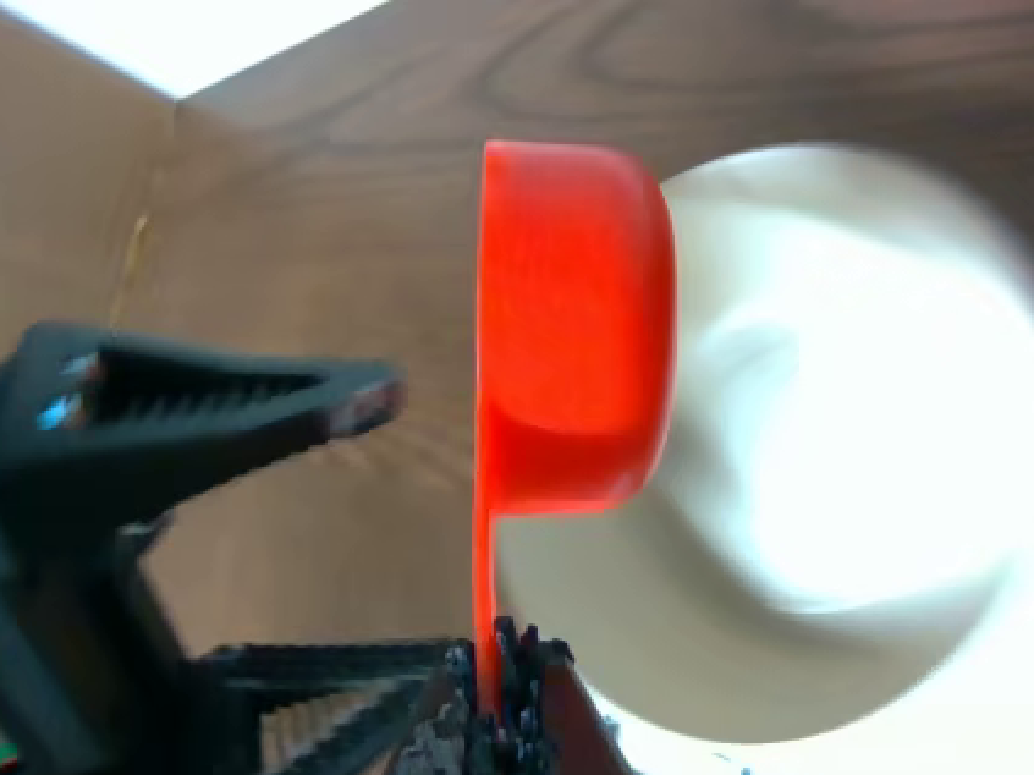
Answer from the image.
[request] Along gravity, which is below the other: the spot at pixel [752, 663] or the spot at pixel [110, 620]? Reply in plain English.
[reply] The spot at pixel [752, 663] is lower.
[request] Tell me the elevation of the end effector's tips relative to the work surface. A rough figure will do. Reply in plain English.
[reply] The drop is 23 cm.
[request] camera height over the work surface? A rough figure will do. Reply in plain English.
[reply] The camera is at 30 cm.
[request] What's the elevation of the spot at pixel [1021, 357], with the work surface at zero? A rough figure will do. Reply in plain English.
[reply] Its height is 9 cm.
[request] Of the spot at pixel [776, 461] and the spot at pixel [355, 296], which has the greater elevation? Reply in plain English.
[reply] It's the spot at pixel [776, 461].
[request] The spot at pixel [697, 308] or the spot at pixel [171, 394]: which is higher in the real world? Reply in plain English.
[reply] It's the spot at pixel [171, 394].
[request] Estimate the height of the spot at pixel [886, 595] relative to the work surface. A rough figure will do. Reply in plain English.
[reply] It's 4 cm up.
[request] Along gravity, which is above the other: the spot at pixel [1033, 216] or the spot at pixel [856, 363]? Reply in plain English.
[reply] It's the spot at pixel [856, 363].
